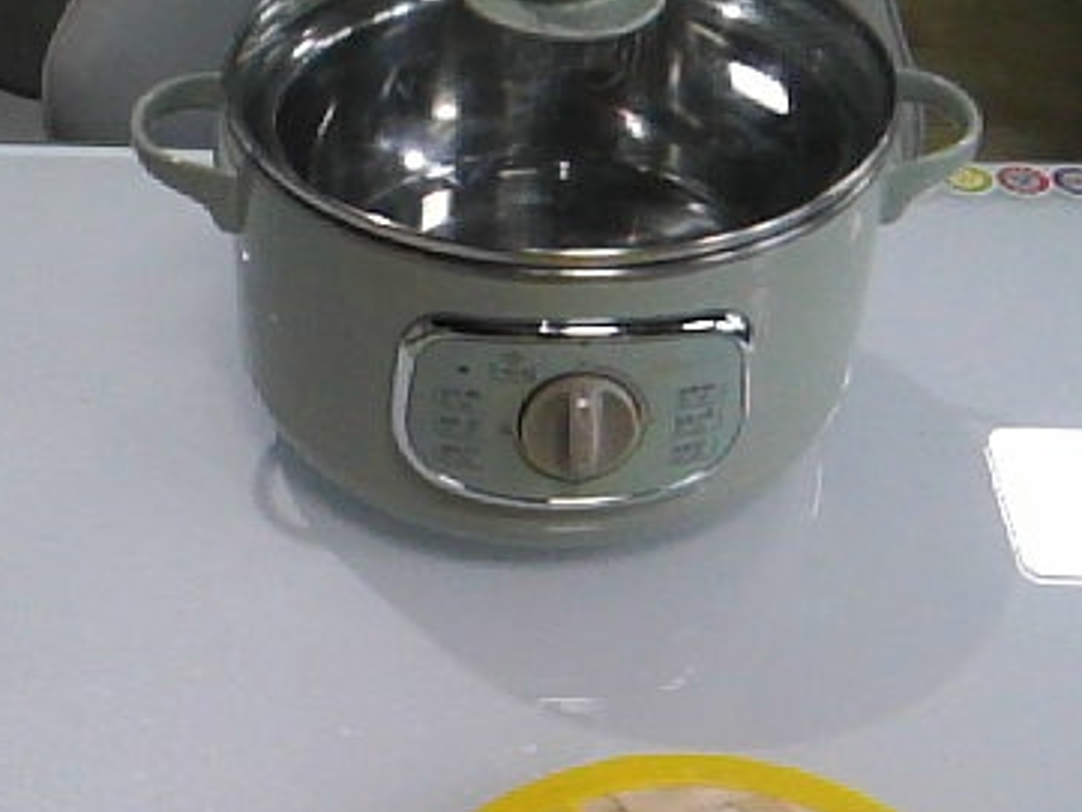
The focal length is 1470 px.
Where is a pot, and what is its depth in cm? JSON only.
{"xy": [535, 355], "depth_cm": 47.1}
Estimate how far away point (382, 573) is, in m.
0.563
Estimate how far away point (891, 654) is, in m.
0.538
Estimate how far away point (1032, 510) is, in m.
0.591
